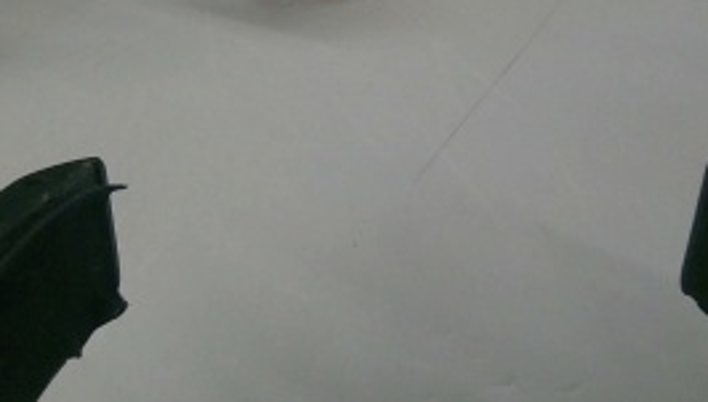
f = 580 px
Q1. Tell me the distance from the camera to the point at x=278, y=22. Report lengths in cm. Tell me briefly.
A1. It's about 26.5 cm away.

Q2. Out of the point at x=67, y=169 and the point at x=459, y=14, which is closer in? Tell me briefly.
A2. The point at x=67, y=169, it seems.

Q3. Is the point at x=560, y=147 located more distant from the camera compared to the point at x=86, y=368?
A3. yes

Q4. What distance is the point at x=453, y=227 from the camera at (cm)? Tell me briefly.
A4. I'd estimate 16.6 cm.

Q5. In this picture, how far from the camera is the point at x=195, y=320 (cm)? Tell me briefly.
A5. Roughly 16.0 cm from the viewpoint.

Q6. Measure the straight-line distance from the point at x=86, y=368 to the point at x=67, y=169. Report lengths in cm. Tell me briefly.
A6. They're about 9.2 cm apart.

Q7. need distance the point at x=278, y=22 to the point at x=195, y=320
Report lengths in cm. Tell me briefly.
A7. approx 15.7 cm

